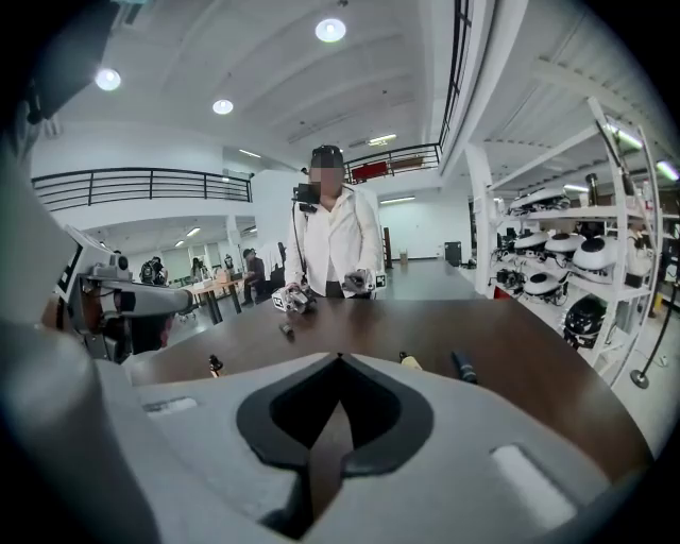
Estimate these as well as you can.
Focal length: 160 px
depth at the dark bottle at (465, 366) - 0.8 feet.
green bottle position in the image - Can't see any green bottle.
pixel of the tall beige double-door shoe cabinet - No tall beige double-door shoe cabinet in this image.
